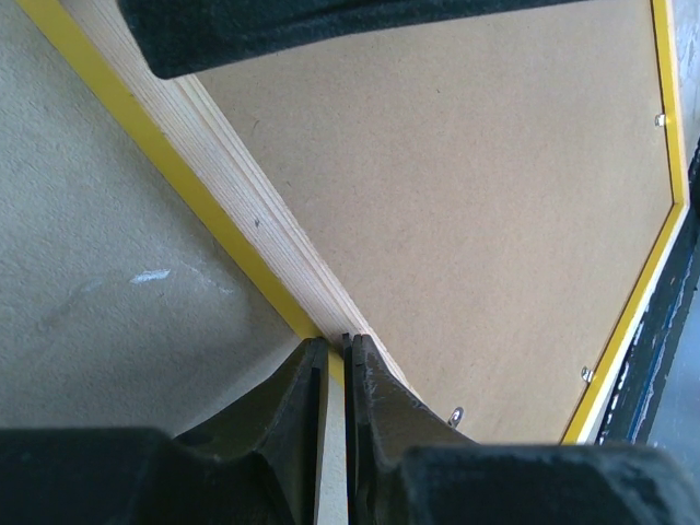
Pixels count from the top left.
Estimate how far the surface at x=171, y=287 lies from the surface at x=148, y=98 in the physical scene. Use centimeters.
4.8 centimeters.

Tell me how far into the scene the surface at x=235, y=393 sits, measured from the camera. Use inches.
5.7 inches.

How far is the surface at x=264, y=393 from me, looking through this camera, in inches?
3.8 inches.

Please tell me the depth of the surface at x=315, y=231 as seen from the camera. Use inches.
6.1 inches.

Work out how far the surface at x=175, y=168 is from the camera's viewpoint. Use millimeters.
116 millimeters.

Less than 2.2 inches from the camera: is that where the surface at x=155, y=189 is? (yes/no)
No.

